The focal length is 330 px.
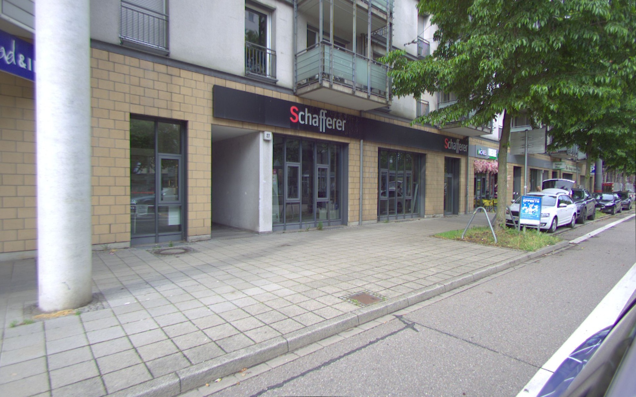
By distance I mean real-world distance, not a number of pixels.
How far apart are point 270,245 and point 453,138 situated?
12.6 meters

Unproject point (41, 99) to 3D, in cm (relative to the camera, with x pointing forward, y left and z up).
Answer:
(361, 299, 100)

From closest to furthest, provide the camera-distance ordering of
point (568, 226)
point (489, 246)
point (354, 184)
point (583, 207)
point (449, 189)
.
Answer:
point (489, 246)
point (354, 184)
point (568, 226)
point (583, 207)
point (449, 189)

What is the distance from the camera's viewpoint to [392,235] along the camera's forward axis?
32.0 ft

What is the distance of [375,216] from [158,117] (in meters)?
8.38

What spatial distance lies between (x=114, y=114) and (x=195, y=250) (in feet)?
11.0

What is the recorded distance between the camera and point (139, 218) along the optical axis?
9.60 metres

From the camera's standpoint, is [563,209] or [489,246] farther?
[563,209]

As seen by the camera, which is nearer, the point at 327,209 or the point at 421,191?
the point at 327,209

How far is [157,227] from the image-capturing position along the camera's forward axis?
9822mm

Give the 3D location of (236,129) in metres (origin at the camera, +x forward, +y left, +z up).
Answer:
(9.60, 2.26, 1.84)

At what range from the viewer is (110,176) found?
7.17 meters

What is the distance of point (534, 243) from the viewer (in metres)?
8.76

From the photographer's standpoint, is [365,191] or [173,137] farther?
[365,191]

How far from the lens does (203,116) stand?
8473 millimetres

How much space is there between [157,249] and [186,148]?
253cm

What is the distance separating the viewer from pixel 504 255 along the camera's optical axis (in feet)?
23.8

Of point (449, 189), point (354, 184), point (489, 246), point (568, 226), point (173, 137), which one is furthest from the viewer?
point (449, 189)

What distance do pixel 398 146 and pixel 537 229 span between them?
576cm

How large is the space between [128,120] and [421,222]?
10.7 m

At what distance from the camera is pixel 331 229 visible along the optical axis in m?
10.9

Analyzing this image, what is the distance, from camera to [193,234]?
8.37m

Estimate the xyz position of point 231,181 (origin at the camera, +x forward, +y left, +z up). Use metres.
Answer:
(11.09, 2.77, 0.42)
